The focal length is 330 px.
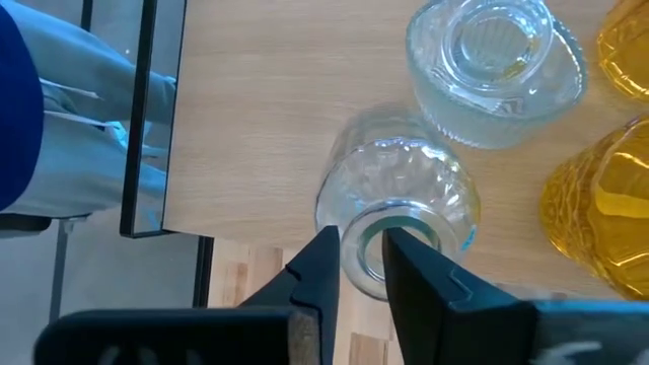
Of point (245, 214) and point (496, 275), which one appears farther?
point (245, 214)

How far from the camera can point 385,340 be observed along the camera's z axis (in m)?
0.34

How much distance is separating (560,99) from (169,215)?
243 millimetres

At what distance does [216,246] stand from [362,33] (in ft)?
1.01

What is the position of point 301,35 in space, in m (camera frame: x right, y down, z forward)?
(-0.020, -0.097, 0.217)

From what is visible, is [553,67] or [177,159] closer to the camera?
[553,67]

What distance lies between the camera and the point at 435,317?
0.06m

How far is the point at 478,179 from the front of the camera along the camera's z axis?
0.587 ft

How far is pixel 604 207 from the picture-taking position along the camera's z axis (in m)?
0.10

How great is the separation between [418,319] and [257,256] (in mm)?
334

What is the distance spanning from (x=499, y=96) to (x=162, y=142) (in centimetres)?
22.1

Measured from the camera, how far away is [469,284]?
0.07 meters

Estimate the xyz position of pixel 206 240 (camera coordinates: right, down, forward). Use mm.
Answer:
(-154, 72, 405)

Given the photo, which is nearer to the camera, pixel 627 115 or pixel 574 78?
pixel 574 78

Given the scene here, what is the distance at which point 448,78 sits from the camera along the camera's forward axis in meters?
0.11

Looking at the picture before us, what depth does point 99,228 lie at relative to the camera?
5.179ft

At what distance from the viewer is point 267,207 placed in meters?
0.22

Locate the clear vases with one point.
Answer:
[400, 207]
